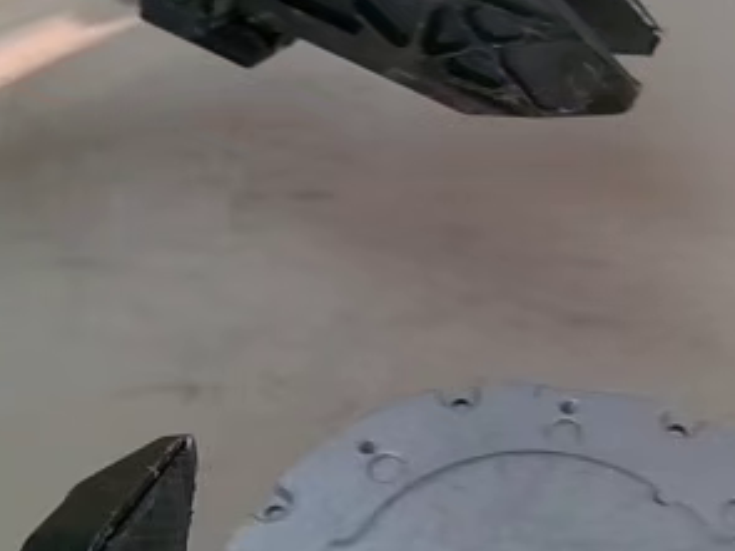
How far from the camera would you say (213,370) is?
0.712 ft

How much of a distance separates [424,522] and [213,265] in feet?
0.41

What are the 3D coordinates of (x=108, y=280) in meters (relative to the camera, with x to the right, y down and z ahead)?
(-0.064, 0.001, 0.244)

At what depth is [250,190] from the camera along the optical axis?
0.858ft

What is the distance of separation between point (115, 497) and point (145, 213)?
183 millimetres

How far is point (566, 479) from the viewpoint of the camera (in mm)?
133

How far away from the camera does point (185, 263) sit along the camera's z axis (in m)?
0.24

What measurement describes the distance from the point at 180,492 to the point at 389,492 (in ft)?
0.16

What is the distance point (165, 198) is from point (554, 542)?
0.17 meters

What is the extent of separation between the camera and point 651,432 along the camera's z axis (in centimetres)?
13.9

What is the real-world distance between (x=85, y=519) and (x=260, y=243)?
16.7 cm

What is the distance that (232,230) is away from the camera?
0.25m

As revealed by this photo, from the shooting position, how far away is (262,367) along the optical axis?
8.49 inches

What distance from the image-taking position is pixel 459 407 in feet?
0.47

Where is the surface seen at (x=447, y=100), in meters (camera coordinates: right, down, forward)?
(0.015, -0.032, 0.180)

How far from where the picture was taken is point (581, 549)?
0.12 metres

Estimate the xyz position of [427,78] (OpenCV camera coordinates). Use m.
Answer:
(0.011, -0.035, 0.177)
